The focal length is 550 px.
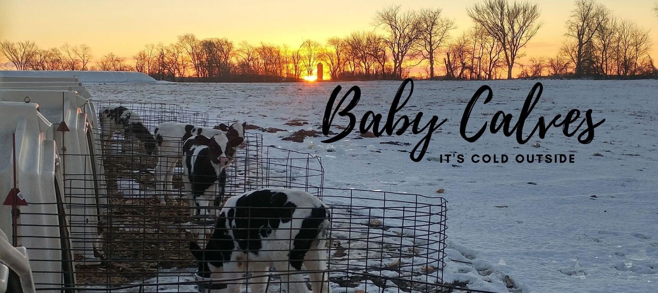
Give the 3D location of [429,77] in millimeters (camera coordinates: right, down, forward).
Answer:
(11455, -7872, 62406)

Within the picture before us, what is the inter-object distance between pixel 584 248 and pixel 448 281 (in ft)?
9.42

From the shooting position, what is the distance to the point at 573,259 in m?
8.02

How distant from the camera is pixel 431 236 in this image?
28.9ft

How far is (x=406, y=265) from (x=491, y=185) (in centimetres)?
813

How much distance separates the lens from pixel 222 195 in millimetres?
9141

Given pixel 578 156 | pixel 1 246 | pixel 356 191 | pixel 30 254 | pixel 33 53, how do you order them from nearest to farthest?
pixel 1 246 → pixel 30 254 → pixel 356 191 → pixel 578 156 → pixel 33 53

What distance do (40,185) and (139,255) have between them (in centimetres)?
315

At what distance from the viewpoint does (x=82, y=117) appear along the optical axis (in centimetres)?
827

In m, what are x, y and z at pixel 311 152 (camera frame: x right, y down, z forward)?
(-0.55, 0.18, 16.89)

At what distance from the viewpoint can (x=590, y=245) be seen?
8742 mm

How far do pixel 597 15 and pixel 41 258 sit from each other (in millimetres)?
70253

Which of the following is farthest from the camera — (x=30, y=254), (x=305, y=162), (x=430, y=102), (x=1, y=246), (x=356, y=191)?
(x=430, y=102)

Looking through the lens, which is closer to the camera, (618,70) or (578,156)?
(578,156)

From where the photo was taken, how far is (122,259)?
15.8 feet

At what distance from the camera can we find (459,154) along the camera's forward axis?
1781cm

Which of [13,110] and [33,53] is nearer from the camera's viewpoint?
[13,110]

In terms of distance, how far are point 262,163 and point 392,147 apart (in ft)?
27.5

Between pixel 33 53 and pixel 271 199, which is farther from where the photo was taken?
pixel 33 53

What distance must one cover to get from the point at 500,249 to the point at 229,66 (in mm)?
71042

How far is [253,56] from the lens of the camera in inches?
3081

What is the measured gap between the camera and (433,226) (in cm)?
988

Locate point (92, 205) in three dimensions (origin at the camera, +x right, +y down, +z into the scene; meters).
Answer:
(-2.49, 0.63, 5.77)
